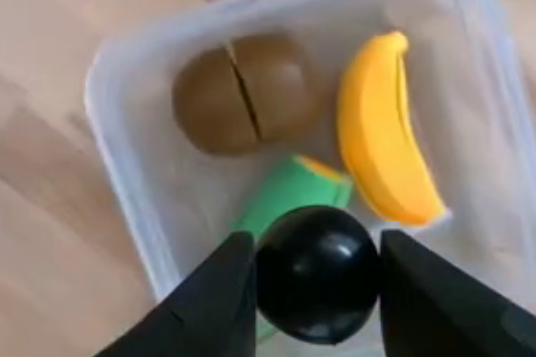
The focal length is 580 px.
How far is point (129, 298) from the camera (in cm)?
30.7
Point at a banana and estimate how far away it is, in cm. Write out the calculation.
Location: (383, 156)
Edges: (362, 46), (402, 222)
Span in pixels = sqrt((402 - 362)^2 + (222 - 46)^2) = 180 px
Real span: about 8.8 cm
Distance = focal length * real span / span in pixels = 580 * 8.8 / 180 = 28.4 cm
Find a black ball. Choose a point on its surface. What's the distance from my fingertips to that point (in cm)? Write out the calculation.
Where the fingertips would meet: pixel (323, 257), depth: about 10.9 cm
Black ball: pixel (318, 261), depth: about 9.8 cm
Ahead = object depth - fingertip depth = 9.8 - 10.9 = -1.1 cm
Right of the fingertips: about -0.2 cm
Down from the fingertips: about -0.1 cm
Straight-line distance = sqrt(ahead^2 + right^2 + down^2) = sqrt((-1.1)^2 + (-0.2)^2 + (-0.1)^2) = 1.1 cm
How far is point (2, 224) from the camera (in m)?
0.294
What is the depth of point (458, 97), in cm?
31.0
